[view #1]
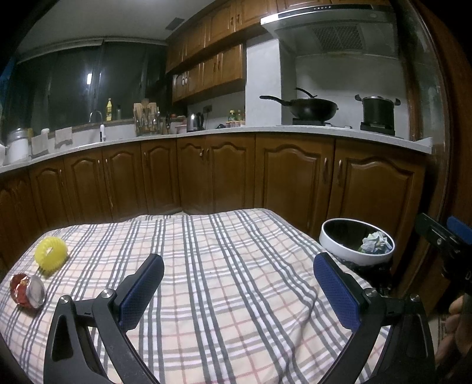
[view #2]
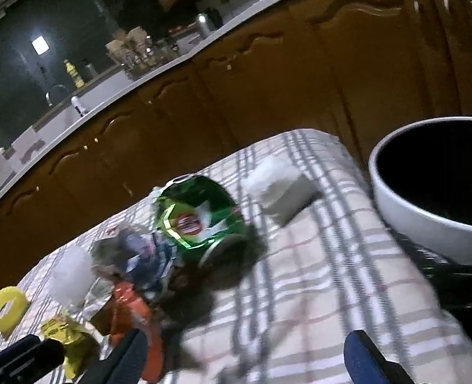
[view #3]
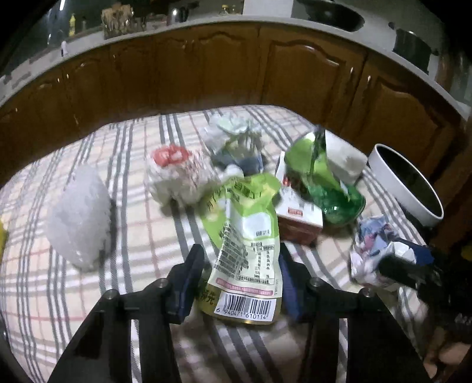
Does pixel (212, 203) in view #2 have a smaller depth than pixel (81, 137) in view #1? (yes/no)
yes
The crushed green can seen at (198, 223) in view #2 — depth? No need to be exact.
238mm
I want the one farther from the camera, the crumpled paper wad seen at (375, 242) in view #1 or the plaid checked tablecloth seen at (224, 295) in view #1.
the crumpled paper wad
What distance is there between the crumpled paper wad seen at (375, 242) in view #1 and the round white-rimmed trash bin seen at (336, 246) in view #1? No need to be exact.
123mm
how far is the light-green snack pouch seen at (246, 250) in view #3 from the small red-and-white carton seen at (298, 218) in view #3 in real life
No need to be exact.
53mm
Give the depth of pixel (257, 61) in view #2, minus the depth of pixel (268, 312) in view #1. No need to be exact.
778mm
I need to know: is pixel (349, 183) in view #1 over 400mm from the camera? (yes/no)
yes
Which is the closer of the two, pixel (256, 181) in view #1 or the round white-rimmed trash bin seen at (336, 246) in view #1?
the round white-rimmed trash bin seen at (336, 246) in view #1
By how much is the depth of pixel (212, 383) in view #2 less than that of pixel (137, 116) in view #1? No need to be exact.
1416mm
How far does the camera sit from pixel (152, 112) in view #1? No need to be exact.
1657mm
